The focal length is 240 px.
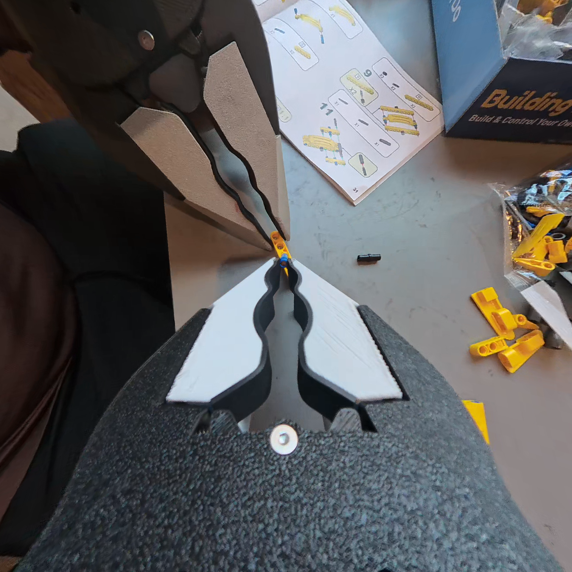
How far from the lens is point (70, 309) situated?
0.796ft

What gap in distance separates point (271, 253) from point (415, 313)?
0.365 ft

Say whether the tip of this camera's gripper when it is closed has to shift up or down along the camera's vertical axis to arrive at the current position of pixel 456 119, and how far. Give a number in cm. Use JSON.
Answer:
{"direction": "up", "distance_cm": 11.7}

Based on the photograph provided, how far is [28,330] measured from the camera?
0.21 metres

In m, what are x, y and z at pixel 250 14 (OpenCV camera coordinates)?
(-0.015, -0.116, 0.102)

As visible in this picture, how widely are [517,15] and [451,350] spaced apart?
0.21 metres

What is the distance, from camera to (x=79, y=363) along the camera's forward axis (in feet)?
0.78

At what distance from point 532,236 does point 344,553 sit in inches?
9.19

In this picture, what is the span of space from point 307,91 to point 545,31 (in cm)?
14.8

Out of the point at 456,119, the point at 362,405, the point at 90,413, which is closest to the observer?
the point at 362,405

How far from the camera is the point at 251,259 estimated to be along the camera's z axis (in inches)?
6.82

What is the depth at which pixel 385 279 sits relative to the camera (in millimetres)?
175

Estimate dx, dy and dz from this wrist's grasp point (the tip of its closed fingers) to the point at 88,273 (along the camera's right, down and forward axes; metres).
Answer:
(-0.213, 0.000, 0.107)

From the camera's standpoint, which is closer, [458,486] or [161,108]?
[458,486]

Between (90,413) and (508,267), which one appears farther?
(90,413)

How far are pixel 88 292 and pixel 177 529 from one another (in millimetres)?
287

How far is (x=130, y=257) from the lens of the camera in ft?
0.97

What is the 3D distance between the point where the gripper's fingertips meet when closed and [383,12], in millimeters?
274

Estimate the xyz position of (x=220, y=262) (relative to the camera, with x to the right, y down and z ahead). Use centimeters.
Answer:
(-4.6, -1.7, 17.1)

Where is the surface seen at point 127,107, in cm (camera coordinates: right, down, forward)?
(-7.2, -8.1, 10.8)

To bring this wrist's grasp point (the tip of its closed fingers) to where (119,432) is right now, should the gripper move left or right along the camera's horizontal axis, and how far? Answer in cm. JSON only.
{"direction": "left", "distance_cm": 3.9}

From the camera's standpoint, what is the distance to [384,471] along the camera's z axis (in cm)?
4.7

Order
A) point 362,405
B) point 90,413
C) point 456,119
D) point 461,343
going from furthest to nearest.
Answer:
point 90,413 > point 456,119 > point 461,343 > point 362,405

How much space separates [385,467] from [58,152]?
0.42 meters

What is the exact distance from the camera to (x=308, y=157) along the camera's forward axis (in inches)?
7.51

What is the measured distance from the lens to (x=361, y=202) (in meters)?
0.19

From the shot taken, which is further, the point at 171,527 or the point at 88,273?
the point at 88,273
